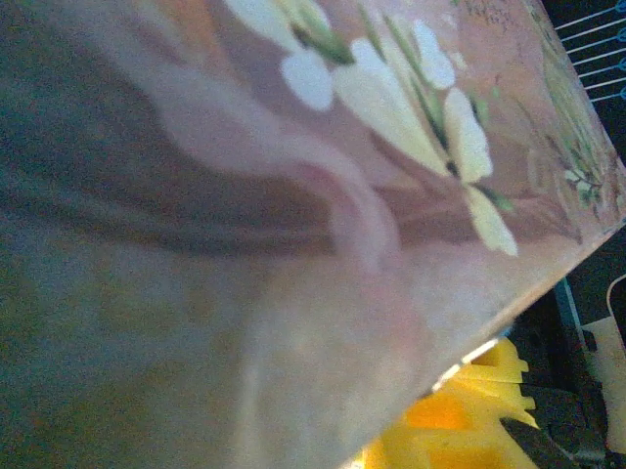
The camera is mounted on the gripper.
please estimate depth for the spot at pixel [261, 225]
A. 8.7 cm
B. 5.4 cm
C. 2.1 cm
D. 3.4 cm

B. 5.4 cm

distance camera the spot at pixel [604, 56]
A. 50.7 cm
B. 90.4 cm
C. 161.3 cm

A. 50.7 cm

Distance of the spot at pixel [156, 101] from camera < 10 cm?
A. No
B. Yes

B. Yes

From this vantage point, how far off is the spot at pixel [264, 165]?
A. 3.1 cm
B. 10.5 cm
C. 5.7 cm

C. 5.7 cm

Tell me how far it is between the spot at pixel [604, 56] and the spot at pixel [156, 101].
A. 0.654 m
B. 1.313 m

A. 0.654 m

